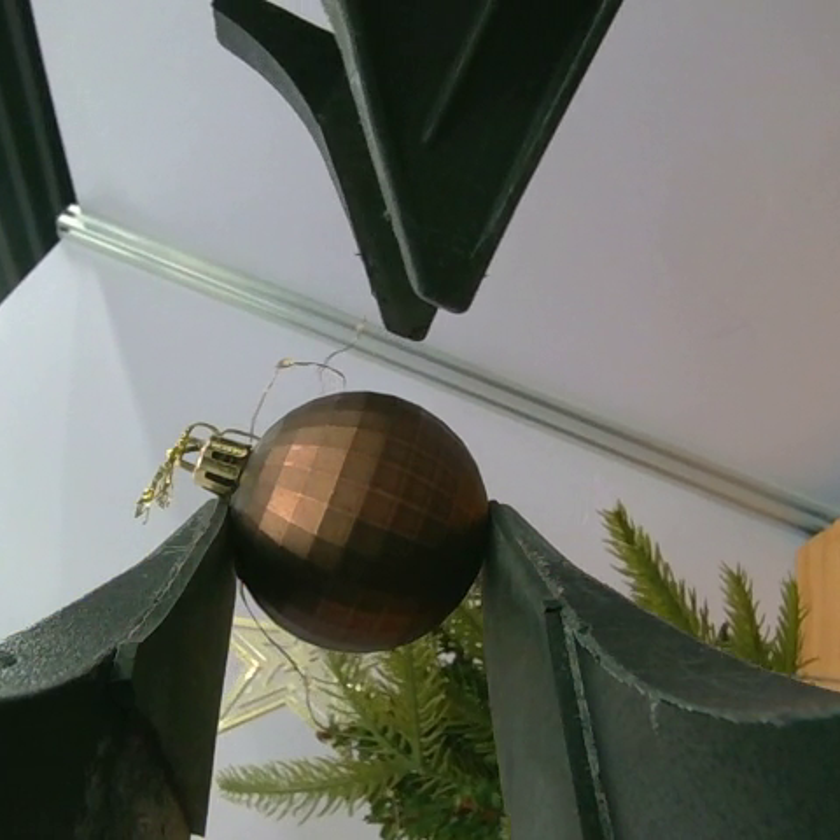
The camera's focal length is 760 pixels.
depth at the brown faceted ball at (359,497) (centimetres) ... 12
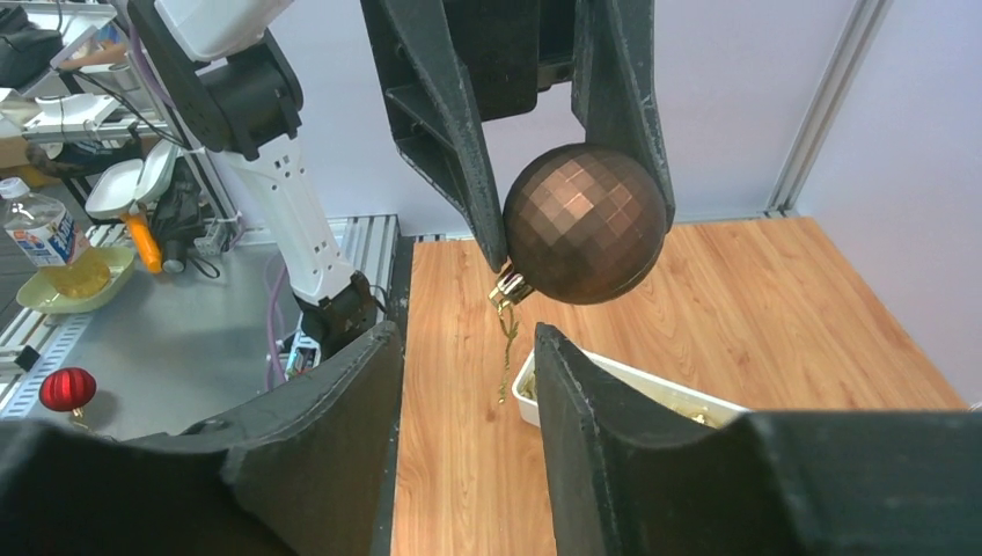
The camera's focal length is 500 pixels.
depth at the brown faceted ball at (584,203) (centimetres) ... 13
